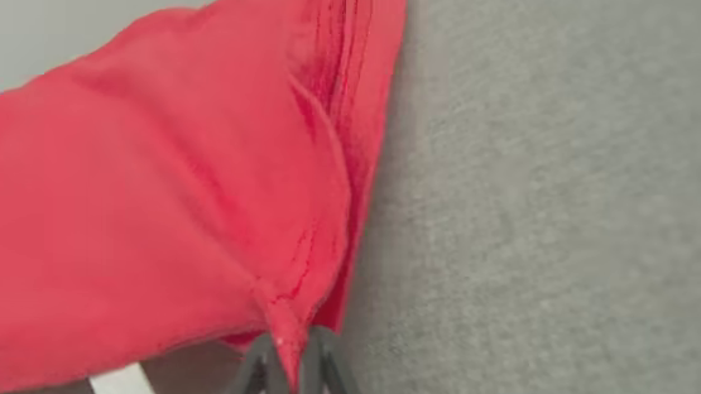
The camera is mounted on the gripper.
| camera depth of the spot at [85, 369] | 15 centimeters |
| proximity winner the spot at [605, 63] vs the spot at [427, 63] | The spot at [605, 63] |
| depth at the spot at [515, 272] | 12 centimeters |
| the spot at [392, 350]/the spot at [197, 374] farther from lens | The spot at [197, 374] |
